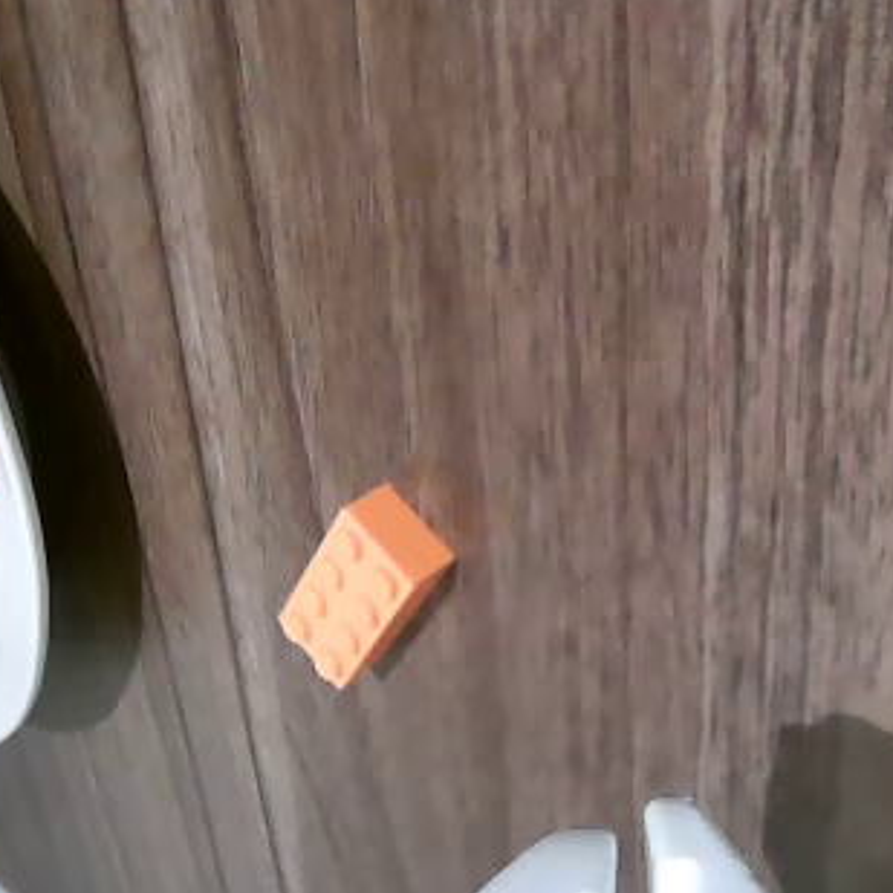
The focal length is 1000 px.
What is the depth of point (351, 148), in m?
0.15
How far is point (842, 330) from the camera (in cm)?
11.2
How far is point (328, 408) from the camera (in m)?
0.17
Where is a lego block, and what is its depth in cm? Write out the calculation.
Pixel: (377, 567)
Endpoints: (318, 551), (407, 620)
Apparent span = √((407 - 318)² + (620 - 551)²) = 113 px
True span ≈ 2.0 cm
Distance = focal length · true span / apparent span = 1000 · 2.0 / 113 = 17.7 cm
